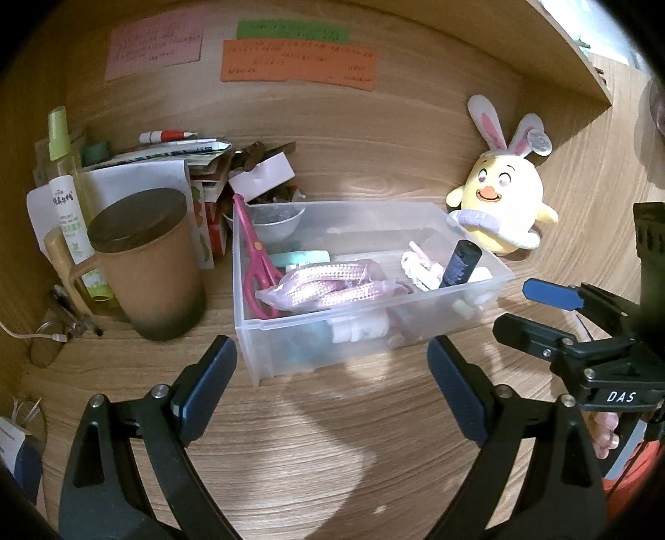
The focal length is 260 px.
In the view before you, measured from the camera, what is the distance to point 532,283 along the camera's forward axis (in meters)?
0.17

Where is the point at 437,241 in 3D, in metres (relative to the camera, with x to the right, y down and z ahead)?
(0.142, -0.037, 0.323)

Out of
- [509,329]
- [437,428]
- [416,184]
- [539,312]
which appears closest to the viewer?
[509,329]

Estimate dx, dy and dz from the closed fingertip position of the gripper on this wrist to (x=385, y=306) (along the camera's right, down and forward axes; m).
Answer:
(0.036, -0.010, 0.035)

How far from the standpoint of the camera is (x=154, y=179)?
0.17m

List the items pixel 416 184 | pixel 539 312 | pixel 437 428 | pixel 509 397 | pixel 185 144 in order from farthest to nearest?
pixel 416 184 → pixel 539 312 → pixel 185 144 → pixel 437 428 → pixel 509 397

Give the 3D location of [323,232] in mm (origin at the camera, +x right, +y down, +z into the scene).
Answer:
(-11, -44, 301)

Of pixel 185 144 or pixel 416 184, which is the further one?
pixel 416 184

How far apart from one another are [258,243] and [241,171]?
0.10 m

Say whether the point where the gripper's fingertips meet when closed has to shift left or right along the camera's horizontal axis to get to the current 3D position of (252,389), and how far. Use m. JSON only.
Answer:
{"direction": "left", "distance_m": 0.062}

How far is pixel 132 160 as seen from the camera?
17.9cm

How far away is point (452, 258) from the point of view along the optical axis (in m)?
0.22

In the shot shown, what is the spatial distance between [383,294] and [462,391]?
0.10 meters

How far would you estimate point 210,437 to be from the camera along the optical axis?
13.9 centimetres

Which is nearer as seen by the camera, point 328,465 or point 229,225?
point 328,465

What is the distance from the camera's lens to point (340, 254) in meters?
0.33

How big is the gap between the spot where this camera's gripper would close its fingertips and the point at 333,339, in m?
0.04

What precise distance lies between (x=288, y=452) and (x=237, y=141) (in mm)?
350

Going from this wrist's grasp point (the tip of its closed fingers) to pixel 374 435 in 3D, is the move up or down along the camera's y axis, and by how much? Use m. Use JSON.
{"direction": "down", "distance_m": 0.088}

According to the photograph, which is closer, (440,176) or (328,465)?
(328,465)

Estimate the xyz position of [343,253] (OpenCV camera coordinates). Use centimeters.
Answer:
(1.4, -2.1, 33.0)

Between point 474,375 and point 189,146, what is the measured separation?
282 millimetres

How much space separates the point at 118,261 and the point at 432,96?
1.466 feet

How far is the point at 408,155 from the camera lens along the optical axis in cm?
37.7

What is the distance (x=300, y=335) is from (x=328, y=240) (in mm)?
174

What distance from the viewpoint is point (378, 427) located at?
0.16 metres

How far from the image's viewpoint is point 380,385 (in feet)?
0.64
